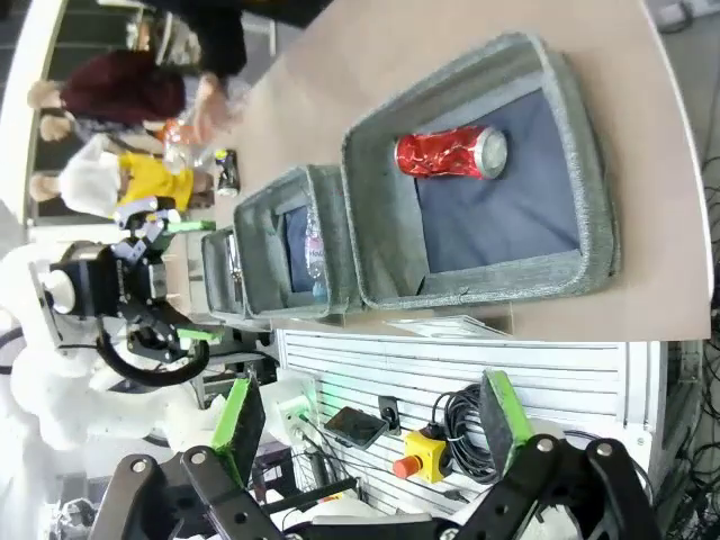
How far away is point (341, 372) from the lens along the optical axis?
959mm

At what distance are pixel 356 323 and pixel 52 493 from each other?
5.283 metres

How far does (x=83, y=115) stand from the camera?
1.651 m

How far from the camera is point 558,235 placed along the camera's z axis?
0.356 meters

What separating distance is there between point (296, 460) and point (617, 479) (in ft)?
4.060

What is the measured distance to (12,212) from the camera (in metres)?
3.864

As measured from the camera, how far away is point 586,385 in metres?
0.470

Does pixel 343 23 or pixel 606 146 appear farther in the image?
pixel 343 23

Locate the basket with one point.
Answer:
[376,241]

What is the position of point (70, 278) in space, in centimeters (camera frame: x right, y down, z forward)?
(-26.2, -0.1, 30.2)

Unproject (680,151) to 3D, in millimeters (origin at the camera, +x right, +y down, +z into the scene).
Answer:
(269, -108, 254)

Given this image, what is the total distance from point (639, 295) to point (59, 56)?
7223 millimetres

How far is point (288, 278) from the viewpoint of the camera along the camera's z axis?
2.608 feet

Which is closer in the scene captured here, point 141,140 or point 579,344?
point 579,344

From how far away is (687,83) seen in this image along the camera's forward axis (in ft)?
2.674

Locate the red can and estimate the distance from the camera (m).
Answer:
[450,150], 0.402 m

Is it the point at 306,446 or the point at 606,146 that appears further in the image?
the point at 306,446

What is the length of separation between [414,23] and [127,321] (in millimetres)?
512

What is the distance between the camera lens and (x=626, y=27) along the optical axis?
0.267m
